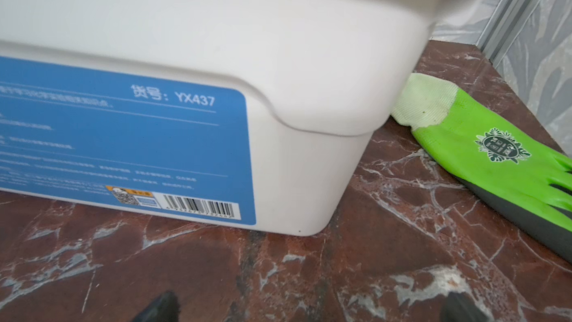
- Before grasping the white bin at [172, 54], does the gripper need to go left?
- yes
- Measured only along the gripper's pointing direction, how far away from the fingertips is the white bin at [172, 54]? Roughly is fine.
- 3 centimetres
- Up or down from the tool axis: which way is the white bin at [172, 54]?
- up
